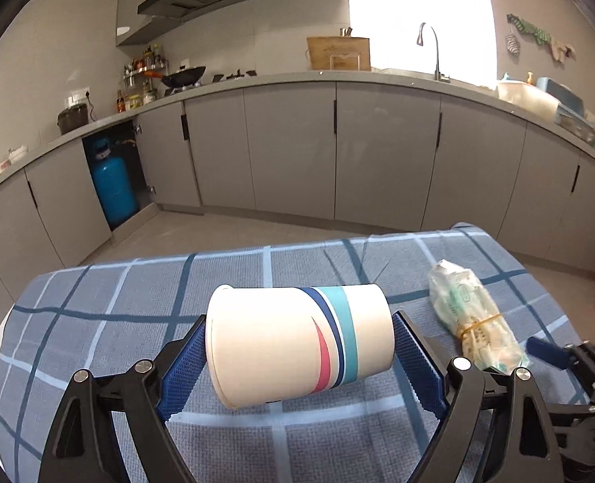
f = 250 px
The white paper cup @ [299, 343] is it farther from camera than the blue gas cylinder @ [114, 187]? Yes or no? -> No
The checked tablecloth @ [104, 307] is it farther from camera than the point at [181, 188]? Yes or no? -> No
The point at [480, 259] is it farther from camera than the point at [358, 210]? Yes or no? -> No
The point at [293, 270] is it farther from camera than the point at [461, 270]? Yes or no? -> Yes
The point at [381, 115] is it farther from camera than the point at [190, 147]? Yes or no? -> No
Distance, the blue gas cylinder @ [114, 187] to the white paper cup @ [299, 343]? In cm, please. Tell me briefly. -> distance from the blue gas cylinder @ [114, 187] to the white paper cup @ [299, 343] is roughly 173.1 centimeters
